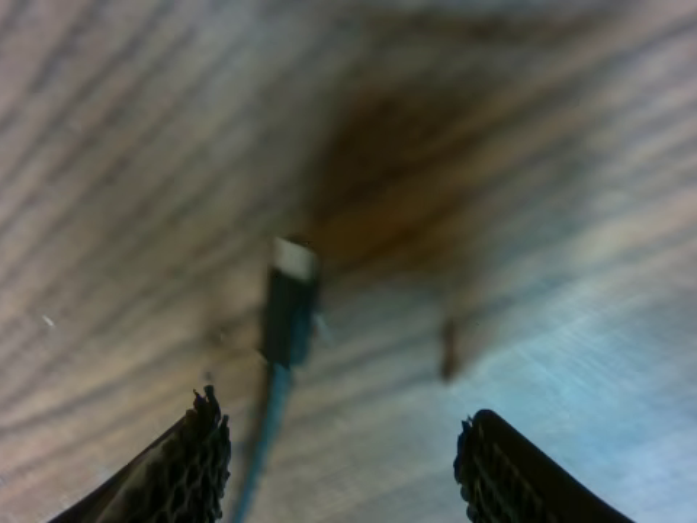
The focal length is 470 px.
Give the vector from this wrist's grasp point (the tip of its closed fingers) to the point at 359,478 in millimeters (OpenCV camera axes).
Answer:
(2, 22, 28)

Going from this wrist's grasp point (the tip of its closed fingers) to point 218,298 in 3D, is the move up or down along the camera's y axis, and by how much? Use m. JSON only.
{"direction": "up", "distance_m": 0.026}

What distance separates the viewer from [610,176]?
0.088m

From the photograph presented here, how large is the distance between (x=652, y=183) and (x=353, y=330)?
0.067 meters

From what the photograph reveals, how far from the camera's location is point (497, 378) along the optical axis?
0.352 feet

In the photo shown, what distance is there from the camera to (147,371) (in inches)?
4.68

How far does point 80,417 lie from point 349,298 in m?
0.083

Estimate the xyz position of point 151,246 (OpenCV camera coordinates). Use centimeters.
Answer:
(-4.4, -0.3, 10.6)

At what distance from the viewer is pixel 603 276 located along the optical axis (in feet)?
0.314

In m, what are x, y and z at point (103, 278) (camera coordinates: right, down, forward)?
(-0.057, 0.004, 0.111)

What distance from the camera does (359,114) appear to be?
0.296 ft

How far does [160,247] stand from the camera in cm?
10.6

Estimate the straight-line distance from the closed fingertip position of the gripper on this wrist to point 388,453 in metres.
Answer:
0.029

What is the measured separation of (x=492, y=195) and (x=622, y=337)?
0.141 feet

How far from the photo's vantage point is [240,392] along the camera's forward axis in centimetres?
11.8

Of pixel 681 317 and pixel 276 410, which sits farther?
pixel 276 410

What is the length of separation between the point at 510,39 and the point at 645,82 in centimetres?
2.5

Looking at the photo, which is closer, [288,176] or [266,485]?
[288,176]

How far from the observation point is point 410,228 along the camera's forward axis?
9.7cm

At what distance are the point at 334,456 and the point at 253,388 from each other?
0.092 feet

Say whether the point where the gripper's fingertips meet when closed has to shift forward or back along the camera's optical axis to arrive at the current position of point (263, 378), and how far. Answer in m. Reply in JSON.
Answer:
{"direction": "forward", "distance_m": 0.020}

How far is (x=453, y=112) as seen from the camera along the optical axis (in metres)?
0.088

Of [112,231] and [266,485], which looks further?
[266,485]

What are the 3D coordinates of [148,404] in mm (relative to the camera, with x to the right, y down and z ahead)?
(-52, 37, 123)

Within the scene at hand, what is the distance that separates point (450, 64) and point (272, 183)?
4.1cm
